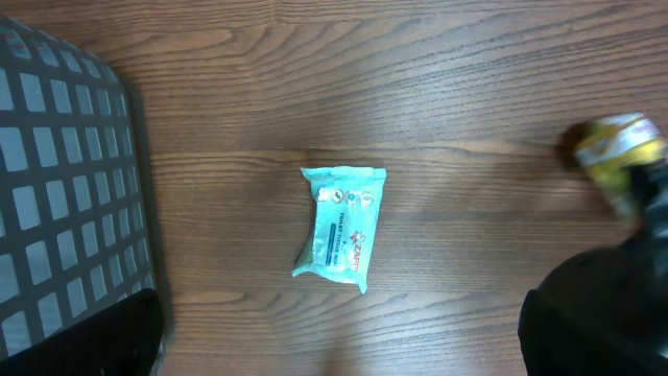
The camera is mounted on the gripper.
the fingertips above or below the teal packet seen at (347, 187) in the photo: Below
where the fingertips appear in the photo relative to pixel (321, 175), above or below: Below
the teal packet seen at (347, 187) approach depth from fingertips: 238 mm
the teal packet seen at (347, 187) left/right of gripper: Right
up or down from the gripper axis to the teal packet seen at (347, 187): Down
